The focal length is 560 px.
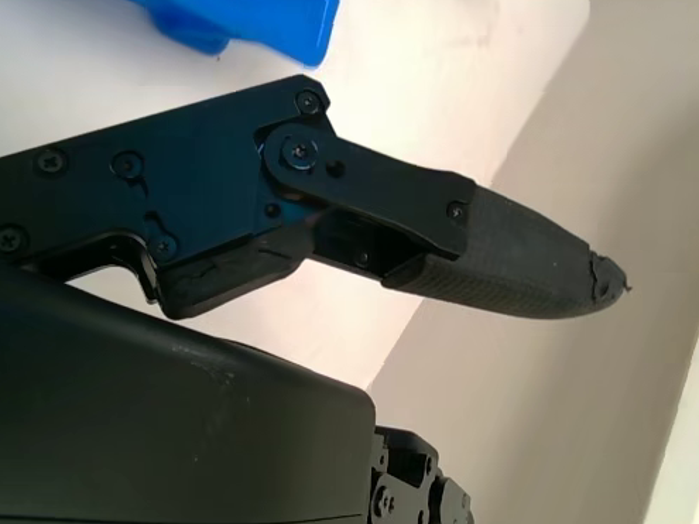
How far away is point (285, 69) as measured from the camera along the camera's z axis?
0.326 metres

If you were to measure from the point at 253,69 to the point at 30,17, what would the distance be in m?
0.120

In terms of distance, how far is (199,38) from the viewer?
271 millimetres

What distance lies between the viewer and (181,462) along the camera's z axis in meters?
0.065

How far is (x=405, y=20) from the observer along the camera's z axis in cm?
40.8

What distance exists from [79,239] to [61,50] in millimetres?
198

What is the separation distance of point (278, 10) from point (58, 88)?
10.1cm

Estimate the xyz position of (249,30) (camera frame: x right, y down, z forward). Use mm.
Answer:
(-41, -94, 223)

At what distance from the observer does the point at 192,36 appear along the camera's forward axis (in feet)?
0.870

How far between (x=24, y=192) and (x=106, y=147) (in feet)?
0.038

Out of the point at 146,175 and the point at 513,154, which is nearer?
the point at 146,175

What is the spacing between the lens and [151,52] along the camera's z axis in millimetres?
257

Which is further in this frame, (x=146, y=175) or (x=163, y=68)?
(x=163, y=68)

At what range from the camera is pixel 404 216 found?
0.086 metres

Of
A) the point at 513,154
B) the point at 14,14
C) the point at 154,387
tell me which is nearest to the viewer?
the point at 154,387

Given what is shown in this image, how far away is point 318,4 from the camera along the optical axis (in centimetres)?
23.9

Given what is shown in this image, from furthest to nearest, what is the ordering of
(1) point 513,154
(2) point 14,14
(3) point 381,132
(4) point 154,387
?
(1) point 513,154
(3) point 381,132
(2) point 14,14
(4) point 154,387

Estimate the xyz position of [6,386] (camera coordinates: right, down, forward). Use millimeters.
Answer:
(-33, 12, 52)

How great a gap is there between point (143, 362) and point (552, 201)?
583mm

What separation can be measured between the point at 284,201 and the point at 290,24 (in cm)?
18.8

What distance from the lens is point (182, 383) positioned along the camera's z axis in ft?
0.214

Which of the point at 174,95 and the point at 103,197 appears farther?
the point at 174,95

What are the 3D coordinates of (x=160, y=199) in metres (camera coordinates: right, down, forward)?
(-0.025, -0.008, 0.074)
